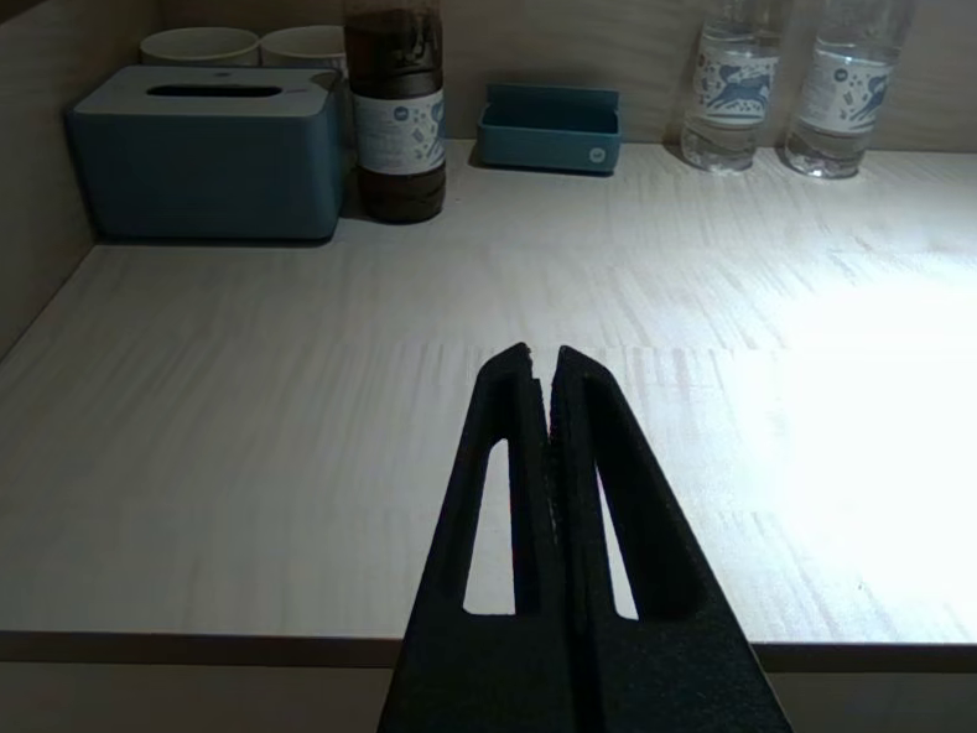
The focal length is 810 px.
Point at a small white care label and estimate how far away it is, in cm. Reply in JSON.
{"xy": [399, 124], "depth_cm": 54.0}
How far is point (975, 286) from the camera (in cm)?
53.5
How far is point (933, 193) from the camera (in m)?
0.66
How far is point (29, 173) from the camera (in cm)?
47.0
